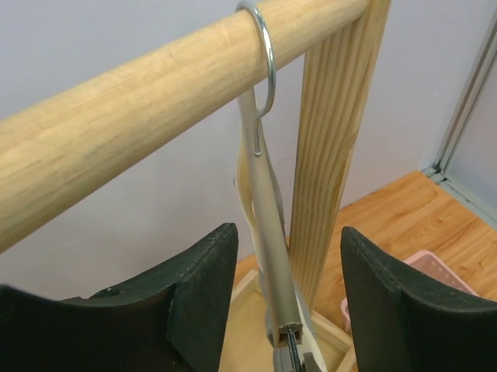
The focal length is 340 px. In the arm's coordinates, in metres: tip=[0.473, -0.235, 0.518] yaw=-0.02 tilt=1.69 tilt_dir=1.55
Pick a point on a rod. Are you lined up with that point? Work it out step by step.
Rod: at (129, 108)
Where the gripper would land if lowered straight down: (284, 244)
Error right in the picture ≈ -0.041 m
Error up in the picture ≈ -0.012 m (measured parallel to the ground, though from here the point appears above the landing spot)
Picture right, in the arm's axes = (cos(yaw), sin(yaw)) = (cos(-0.02), sin(-0.02)) = (1.000, -0.020)
Picture up, in the arm's axes = (-sin(yaw), cos(yaw)) = (0.020, 1.000)
Move = error right × picture right + error up × picture up = -0.041 × (1.000, -0.020) + (-0.012) × (0.020, 1.000) = (-0.041, -0.011) m
Target = tip + move = (0.473, -0.235) + (-0.041, -0.011) = (0.432, -0.246) m
Distance to move = √((-0.041)² + (-0.011)²) = 0.042 m
Lined up (within 0.02 m)? 0.042 ≥ 0.02, so no
